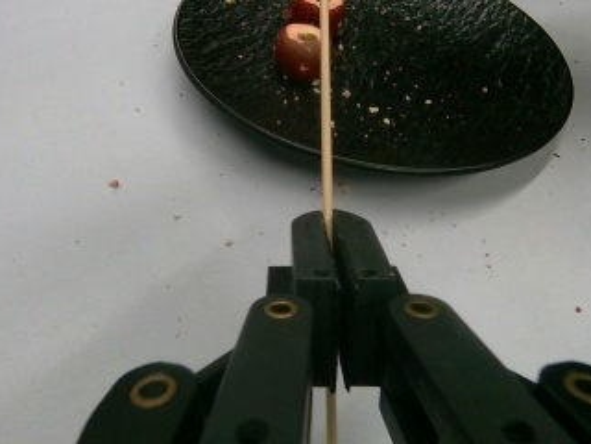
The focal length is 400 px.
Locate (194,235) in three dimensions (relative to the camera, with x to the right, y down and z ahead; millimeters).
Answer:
(-39, 5, 155)

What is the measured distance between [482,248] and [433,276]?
0.028 metres

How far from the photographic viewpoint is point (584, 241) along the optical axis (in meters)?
0.173

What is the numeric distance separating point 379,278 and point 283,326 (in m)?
0.021

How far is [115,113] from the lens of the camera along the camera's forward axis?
19.1 centimetres

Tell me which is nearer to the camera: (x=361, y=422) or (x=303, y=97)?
(x=361, y=422)

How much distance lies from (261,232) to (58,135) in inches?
4.14

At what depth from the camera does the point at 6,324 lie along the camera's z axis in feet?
0.419

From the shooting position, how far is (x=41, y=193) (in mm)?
159

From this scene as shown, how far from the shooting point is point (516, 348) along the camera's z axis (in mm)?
141

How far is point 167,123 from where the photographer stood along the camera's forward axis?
190 millimetres

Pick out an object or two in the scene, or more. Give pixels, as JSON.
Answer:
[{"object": "skewer", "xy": [324, 119]}]

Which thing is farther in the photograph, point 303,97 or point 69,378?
point 303,97

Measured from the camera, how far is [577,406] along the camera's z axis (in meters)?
0.054

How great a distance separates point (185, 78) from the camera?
21.2 centimetres

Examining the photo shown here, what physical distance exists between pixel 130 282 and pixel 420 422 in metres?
0.110

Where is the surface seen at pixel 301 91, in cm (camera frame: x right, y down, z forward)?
(0.3, -6.4, 19.7)

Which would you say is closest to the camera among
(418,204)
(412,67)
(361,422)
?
(361,422)
